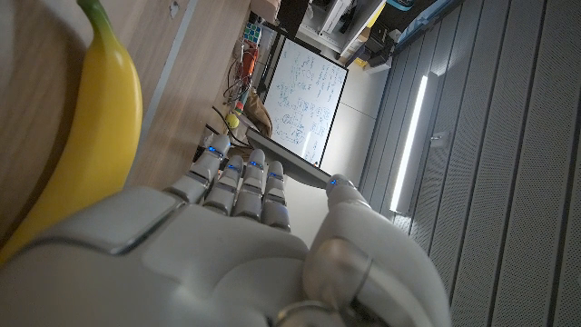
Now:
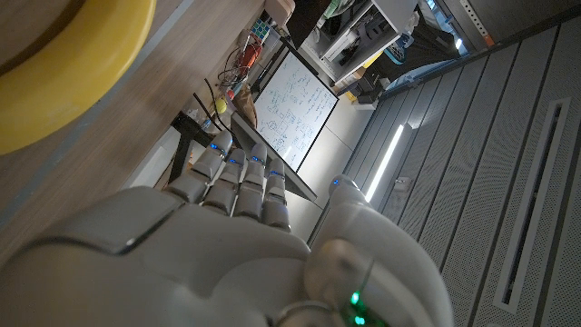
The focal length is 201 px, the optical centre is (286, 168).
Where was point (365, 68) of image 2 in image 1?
[369, 27]
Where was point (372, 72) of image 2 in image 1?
[378, 28]
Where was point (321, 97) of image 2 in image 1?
[329, 74]
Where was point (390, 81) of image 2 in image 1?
[401, 31]
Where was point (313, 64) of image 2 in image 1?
[313, 43]
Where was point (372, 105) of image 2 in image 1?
[386, 64]
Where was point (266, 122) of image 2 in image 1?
[280, 118]
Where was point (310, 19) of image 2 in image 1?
[300, 5]
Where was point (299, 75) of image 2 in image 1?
[301, 60]
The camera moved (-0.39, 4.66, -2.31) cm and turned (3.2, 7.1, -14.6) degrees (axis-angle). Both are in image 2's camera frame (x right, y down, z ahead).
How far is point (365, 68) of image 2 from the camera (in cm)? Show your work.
In image 1: (369, 27)
Lens distortion: small, but non-square pixels can throw off triangulation
Depth by eye: about 231.4 cm
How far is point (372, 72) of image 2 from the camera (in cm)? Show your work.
In image 1: (378, 28)
Lens distortion: small, but non-square pixels can throw off triangulation
Depth by eye: about 243.8 cm
